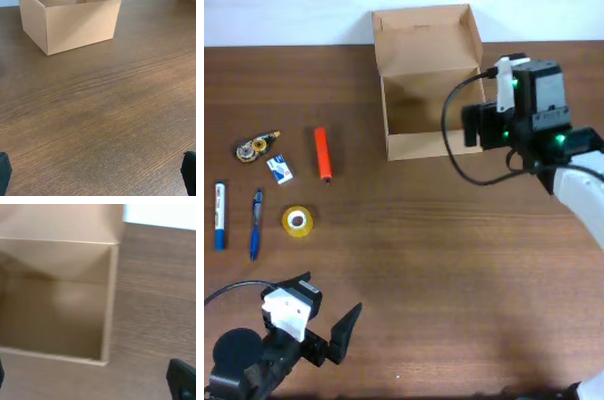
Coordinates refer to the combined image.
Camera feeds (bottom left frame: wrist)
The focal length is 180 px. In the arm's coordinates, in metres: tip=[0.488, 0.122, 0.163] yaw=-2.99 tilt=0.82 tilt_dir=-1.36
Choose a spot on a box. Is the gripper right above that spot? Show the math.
Box: pixel (49, 318)
Where the gripper would land: (93, 371)
Offset right in the image: about -0.070 m
Offset up in the image: about 0.078 m
Image right, in the arm's axes = (cos(yaw), sin(yaw)) = (cos(-2.99), sin(-2.99)) = (-0.989, -0.151)
Image up, in the arm's axes = (-sin(yaw), cos(yaw)) = (0.151, -0.989)
Move = offset right * image right + offset up * image up = -0.070 * (-0.989, -0.151) + 0.078 * (0.151, -0.989) = (0.081, -0.067) m
Goal = tip + move = (0.488, 0.122) + (0.081, -0.067) = (0.569, 0.055) m
Length of the move = sqrt(0.081^2 + (-0.067)^2) = 0.105 m
Lined up (within 0.02 m)? 0.105 >= 0.02, so no
